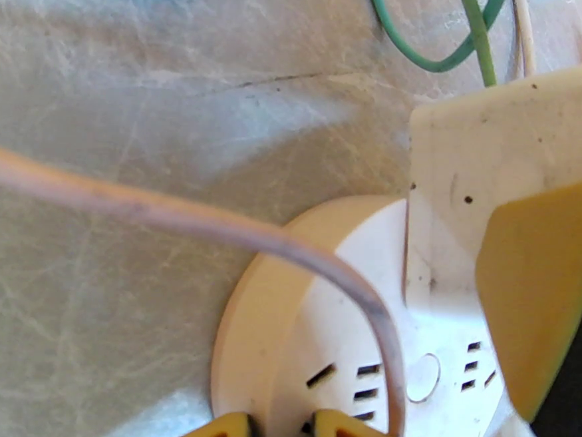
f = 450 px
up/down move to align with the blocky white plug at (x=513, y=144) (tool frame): 5.8cm up
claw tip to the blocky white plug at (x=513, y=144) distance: 7.8cm
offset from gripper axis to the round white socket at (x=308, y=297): 1.4cm right; 2.5cm up
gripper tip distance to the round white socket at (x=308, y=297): 3.0cm
